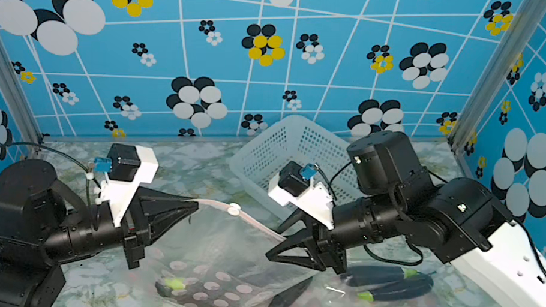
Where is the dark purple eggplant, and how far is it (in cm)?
(410, 289), 91.0 cm
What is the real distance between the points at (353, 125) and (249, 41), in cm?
40.5
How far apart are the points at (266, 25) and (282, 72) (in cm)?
13.9
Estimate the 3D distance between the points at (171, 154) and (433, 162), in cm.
70.1
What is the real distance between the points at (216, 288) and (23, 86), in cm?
76.4
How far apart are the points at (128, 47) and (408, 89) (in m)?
0.713
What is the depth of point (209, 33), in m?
1.032
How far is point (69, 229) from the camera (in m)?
0.492
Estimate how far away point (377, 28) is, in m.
1.015
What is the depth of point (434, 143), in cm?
123.1
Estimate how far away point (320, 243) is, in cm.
53.5
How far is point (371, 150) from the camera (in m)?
0.506
